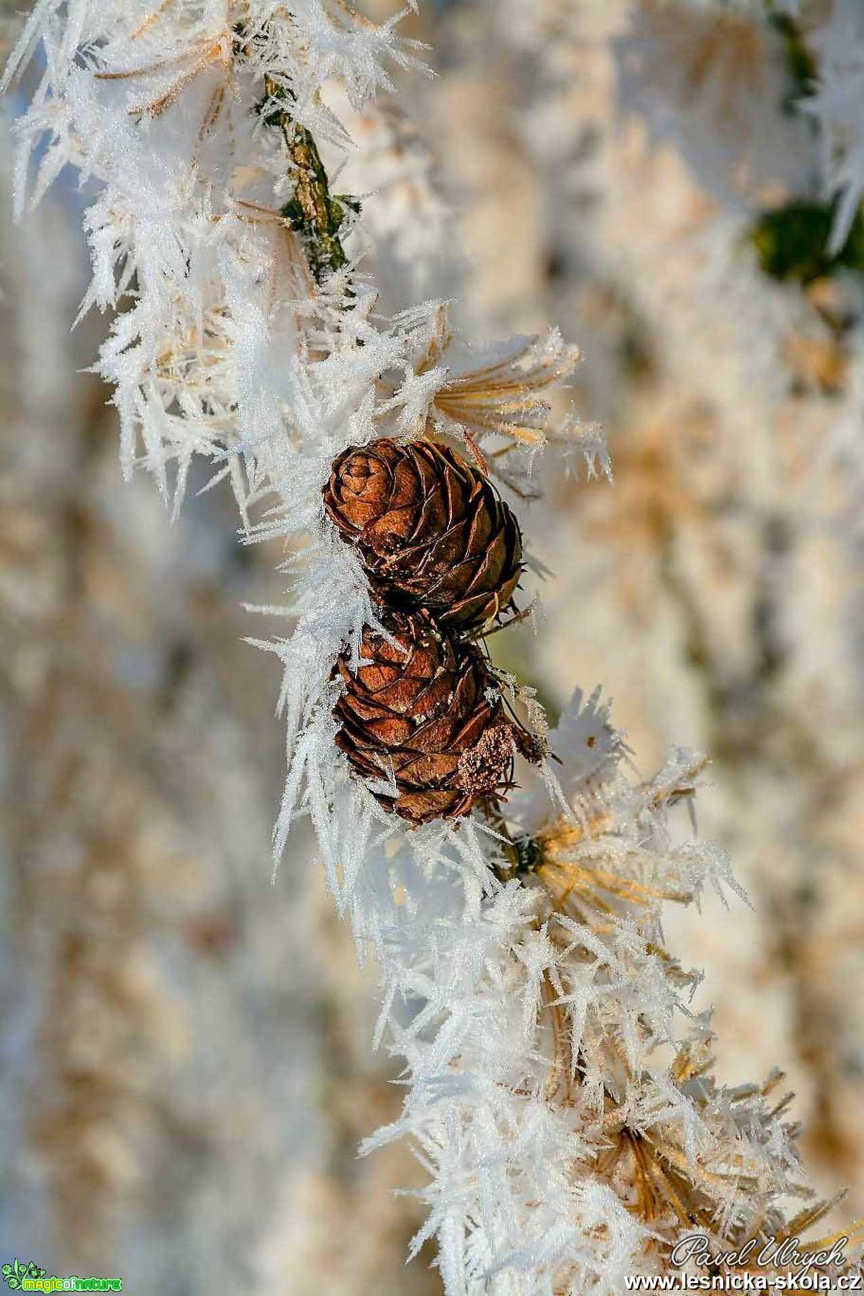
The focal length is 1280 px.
To grasp the brown larch cone at (x=425, y=722), the gripper must open about 0.021 m.
